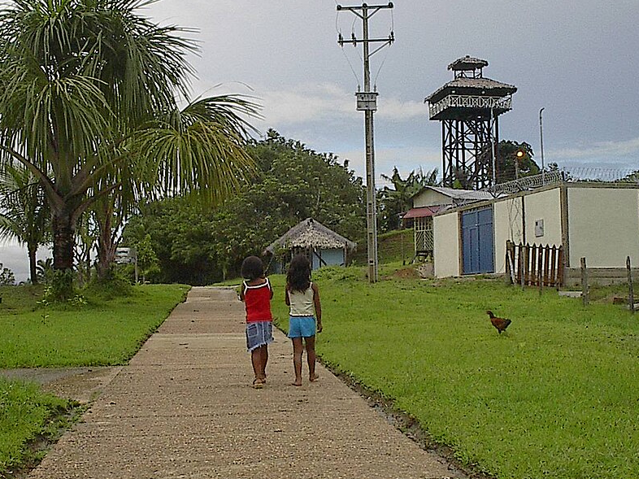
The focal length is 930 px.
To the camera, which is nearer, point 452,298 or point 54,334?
point 54,334

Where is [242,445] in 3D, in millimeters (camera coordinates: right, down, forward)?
(-578, 1547, 6944)

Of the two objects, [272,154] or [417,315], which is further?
[272,154]

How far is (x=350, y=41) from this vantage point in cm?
3031

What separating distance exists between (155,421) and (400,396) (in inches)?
90.1

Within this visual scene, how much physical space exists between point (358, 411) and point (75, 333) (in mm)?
7728

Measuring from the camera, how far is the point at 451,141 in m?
62.8

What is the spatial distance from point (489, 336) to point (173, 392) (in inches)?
214

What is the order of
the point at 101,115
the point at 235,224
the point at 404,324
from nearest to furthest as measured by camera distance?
the point at 404,324, the point at 101,115, the point at 235,224

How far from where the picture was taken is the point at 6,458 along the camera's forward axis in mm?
6284

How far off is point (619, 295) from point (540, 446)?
14.2 metres

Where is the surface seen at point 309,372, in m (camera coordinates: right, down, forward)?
(-0.11, 1.48, 10.24)

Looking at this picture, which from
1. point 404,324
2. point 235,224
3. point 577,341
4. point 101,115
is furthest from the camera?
point 235,224

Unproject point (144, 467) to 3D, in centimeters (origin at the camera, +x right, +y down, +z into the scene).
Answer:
(-119, 155, 627)

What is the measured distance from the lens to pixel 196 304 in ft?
81.7

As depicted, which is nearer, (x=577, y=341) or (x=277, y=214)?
(x=577, y=341)

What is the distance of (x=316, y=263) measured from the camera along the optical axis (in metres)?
49.9

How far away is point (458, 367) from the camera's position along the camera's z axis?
399 inches

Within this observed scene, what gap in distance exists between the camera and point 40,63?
20.1m

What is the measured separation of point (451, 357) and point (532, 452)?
491 cm

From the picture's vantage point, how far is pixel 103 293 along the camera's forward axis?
24177 mm

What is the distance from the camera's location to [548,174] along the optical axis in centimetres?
2647

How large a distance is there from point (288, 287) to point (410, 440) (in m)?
3.23
